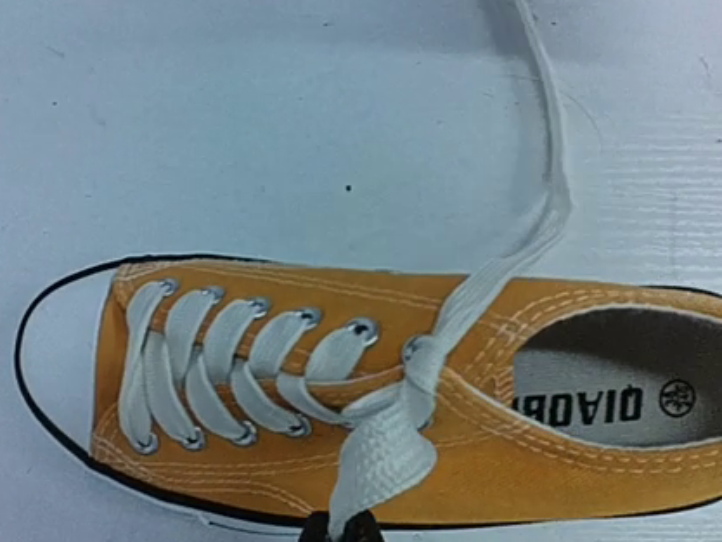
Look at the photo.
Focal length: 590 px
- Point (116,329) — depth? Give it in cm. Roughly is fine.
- 17 cm.
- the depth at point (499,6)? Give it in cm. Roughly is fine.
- 23 cm.
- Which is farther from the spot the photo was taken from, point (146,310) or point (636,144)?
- Point (636,144).
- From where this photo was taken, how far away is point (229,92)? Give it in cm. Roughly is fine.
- 24 cm.
